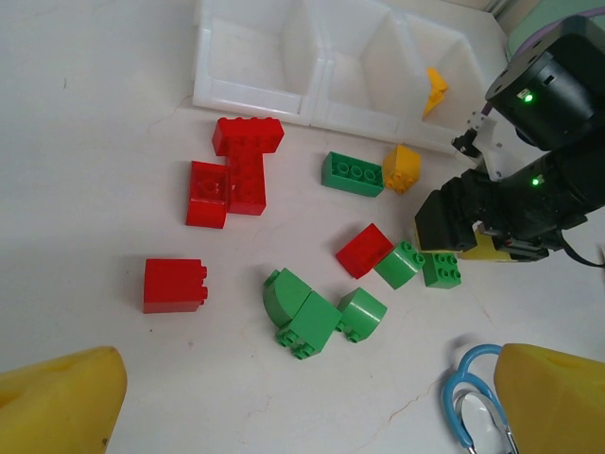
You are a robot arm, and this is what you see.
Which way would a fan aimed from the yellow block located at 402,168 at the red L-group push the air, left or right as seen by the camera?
left
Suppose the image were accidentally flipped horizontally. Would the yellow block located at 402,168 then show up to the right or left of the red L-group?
left
